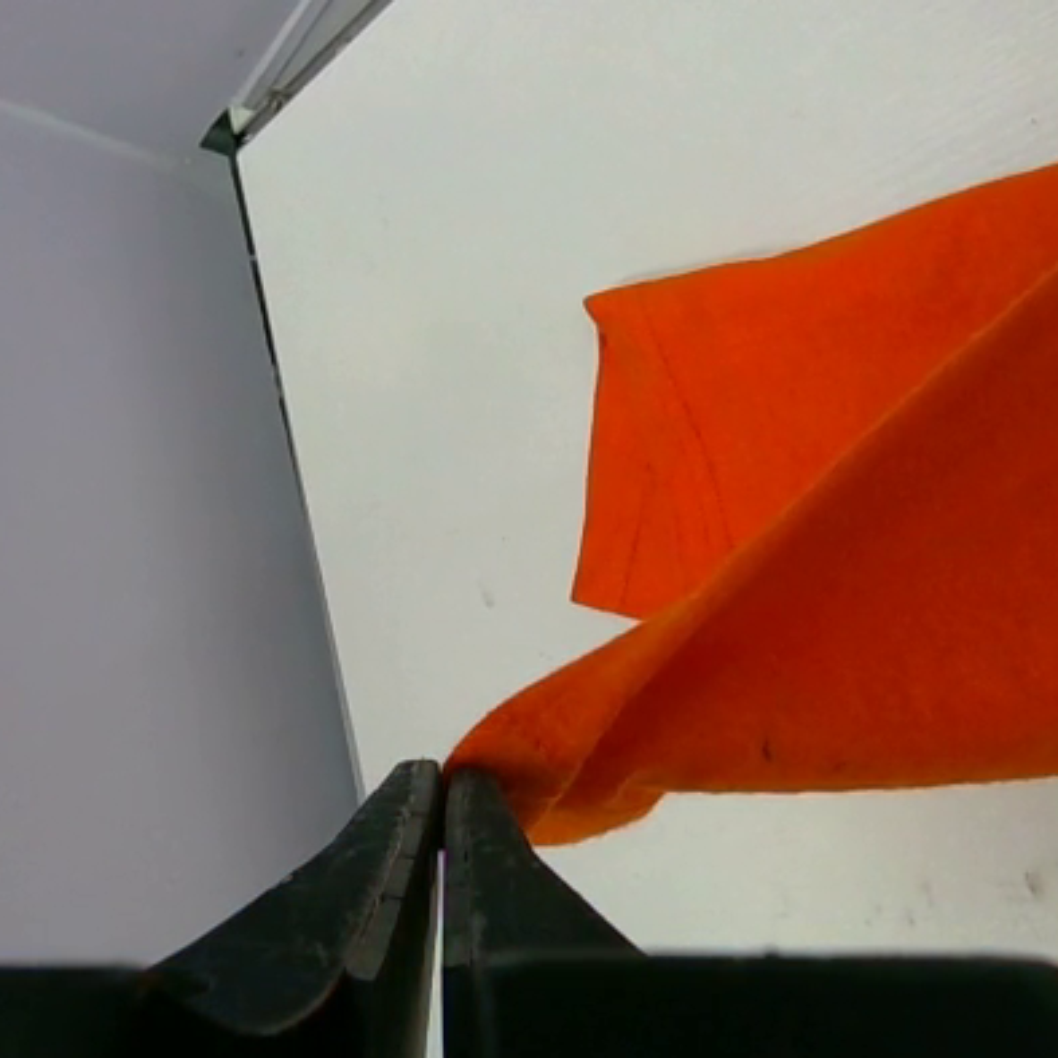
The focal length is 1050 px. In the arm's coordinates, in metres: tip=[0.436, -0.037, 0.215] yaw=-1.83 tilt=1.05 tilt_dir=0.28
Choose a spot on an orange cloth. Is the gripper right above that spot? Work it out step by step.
Orange cloth: pixel (970, 490)
Going straight down, the gripper lands at: (531, 766)
Gap right in the picture ≈ 0.027 m
Gap up in the picture ≈ 0.052 m
Picture right, in the arm's axes = (cos(yaw), sin(yaw)) = (cos(-1.83), sin(-1.83)) = (-0.256, -0.967)
Picture up, in the arm's axes = (-sin(yaw), cos(yaw)) = (0.967, -0.256)
Move = gap right * picture right + gap up * picture up = 0.027 * (-0.256, -0.967) + 0.052 * (0.967, -0.256) = (0.043, -0.039) m
Goal = tip + move = (0.436, -0.037) + (0.043, -0.039) = (0.479, -0.076) m
Distance to move = sqrt(0.043^2 + (-0.039)^2) = 0.058 m
Lined up (within 0.02 m)? 0.058 >= 0.02, so no
